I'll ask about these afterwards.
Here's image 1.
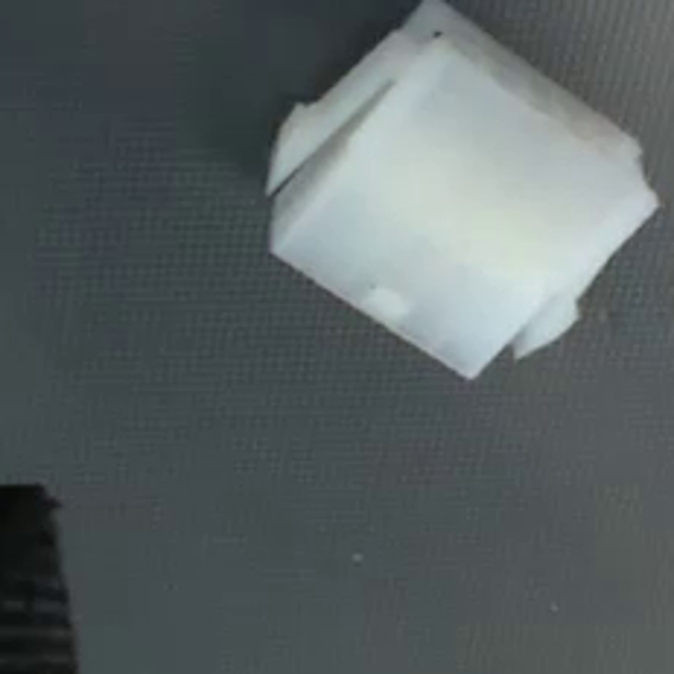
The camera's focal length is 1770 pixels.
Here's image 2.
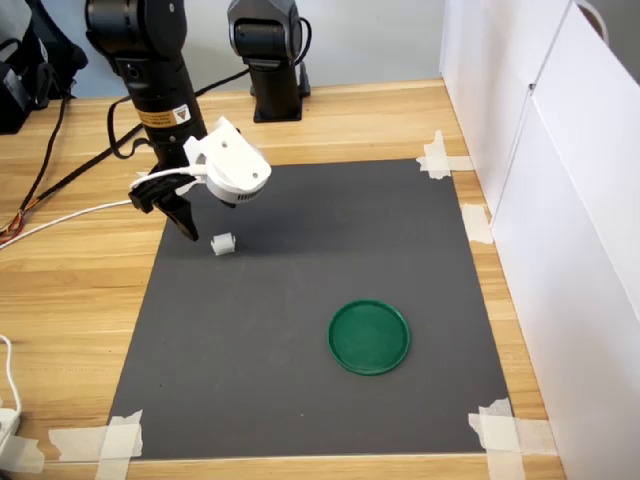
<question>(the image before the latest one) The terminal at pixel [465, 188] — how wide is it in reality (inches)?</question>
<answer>approx. 1.1 in</answer>
